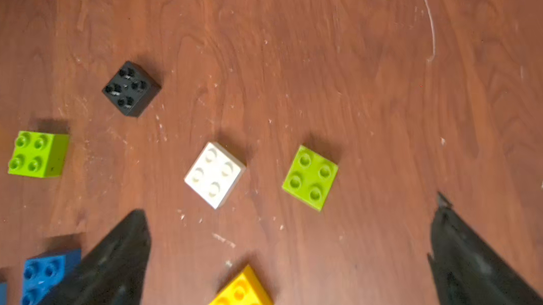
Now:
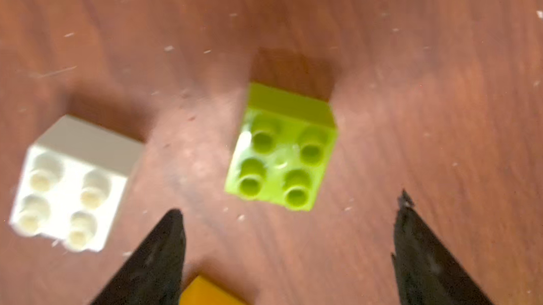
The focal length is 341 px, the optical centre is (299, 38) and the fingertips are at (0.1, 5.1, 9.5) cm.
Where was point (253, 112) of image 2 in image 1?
[301, 148]
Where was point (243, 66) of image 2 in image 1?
[300, 137]
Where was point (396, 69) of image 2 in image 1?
[371, 154]
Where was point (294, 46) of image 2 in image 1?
[324, 132]
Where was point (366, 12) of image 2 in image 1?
[358, 123]
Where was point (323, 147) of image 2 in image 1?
[331, 173]
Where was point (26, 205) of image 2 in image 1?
[195, 172]
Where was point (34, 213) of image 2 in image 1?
[198, 177]
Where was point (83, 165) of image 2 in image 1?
[225, 157]
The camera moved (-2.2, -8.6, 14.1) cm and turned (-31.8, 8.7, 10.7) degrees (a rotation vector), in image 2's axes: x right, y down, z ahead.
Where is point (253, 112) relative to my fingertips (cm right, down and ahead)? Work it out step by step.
In image 1: (301, 148)
Lens distortion: small, but non-square pixels can throw off triangulation
Estimated depth ~ 10.8 cm
Right of the camera ~ -1.5 cm
Down from the camera ~ 2.2 cm
From the fingertips = (right, down, depth) - fingertips = (-1.5, 2.2, 10.8) - (0.1, 5.1, 9.5) = (-1.6, -2.9, 1.3) cm
Would closing now pinch that exact spot? no
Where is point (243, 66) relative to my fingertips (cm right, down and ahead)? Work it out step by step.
In image 1: (300, 137)
Lens distortion: small, but non-square pixels can throw off triangulation
Estimated depth ~ 12.2 cm
Right of the camera = (x - centre x) * depth / focal length = (243 - 299) * 12.2 / 341 = -2.0 cm
Down from the camera = (y - centre y) * depth / focal length = (66 - 38) * 12.2 / 341 = 1.0 cm
From the fingertips = (right, down, depth) - fingertips = (-2.0, 1.0, 12.2) - (0.1, 5.1, 9.5) = (-2.1, -4.1, 2.7) cm
Would closing now pinch that exact spot? no
